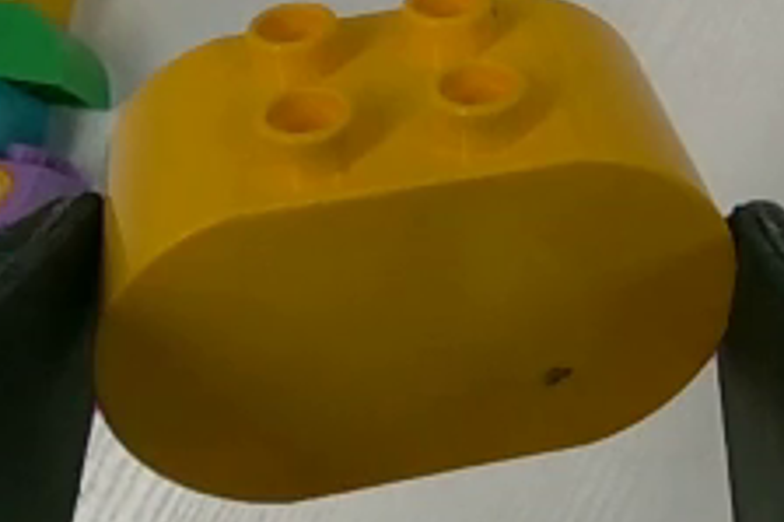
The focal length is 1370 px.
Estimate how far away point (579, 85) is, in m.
0.129
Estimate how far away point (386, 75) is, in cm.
13.2
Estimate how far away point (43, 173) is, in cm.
31.8
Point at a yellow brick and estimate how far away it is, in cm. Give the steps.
Position in the image: (418, 236)
Endpoints: (106, 290), (696, 172)
Size in the image = sqrt((696 - 106)^2 + (290 - 172)^2) = 602 px
Real size: about 5.4 cm
Distance = focal length * real size / size in the image = 1370 * 5.4 / 602 = 12.3 cm
